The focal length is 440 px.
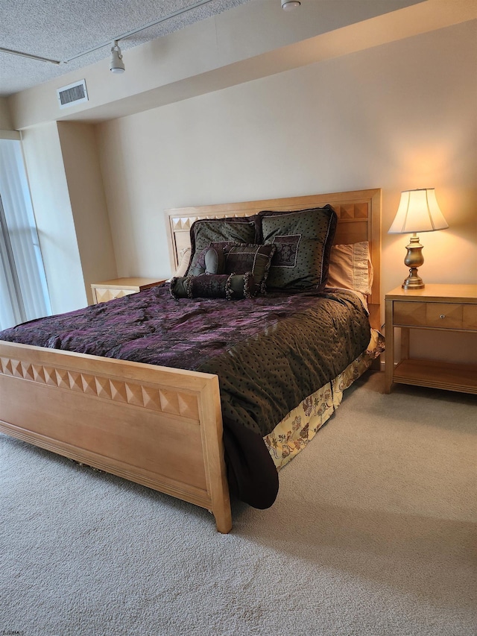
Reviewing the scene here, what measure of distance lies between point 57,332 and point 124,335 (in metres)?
0.44

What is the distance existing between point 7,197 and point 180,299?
2.47 meters

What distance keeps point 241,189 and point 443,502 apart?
2.70 meters

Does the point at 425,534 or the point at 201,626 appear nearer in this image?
the point at 201,626

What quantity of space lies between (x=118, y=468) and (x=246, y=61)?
2552 mm

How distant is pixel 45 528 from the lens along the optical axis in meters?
1.84

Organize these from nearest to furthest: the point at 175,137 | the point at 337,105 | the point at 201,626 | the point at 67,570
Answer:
the point at 201,626 < the point at 67,570 < the point at 337,105 < the point at 175,137

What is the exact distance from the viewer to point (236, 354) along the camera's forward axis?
6.06ft

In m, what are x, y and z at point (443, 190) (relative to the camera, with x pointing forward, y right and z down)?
(2.78, 1.28, -0.80)

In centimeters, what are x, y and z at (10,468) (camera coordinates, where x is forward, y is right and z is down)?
(233, -119, 79)

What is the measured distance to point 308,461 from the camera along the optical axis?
2164mm

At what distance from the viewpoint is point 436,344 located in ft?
9.70

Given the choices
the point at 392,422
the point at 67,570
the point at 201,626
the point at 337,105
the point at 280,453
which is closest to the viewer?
the point at 201,626

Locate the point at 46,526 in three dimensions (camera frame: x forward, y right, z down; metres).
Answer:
(1.86, -0.80, 0.87)

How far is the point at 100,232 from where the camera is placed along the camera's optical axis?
4.54m

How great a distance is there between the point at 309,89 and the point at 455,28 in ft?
3.07

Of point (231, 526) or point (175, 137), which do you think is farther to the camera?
point (175, 137)

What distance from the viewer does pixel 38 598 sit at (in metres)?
1.50

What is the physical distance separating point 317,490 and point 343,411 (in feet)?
2.61

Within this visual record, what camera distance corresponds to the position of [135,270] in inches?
181

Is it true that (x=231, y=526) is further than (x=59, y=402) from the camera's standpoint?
No

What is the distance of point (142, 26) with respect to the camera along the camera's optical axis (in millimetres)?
2949

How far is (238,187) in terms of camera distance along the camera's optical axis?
12.0 ft
